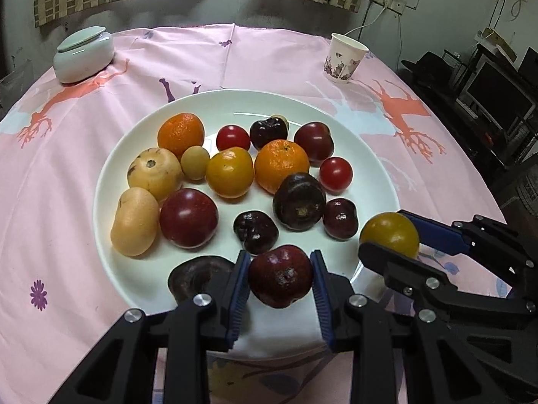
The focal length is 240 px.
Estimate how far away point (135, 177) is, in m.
0.15
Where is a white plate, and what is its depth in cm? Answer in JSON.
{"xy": [370, 168], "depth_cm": 22.2}
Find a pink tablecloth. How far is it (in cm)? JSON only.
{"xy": [279, 57], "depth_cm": 40.3}
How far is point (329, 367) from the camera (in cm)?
13.1
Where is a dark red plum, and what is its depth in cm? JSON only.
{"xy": [281, 277], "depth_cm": 10.4}
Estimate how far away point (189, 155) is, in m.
0.18
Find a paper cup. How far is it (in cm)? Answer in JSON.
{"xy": [344, 58], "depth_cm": 34.5}
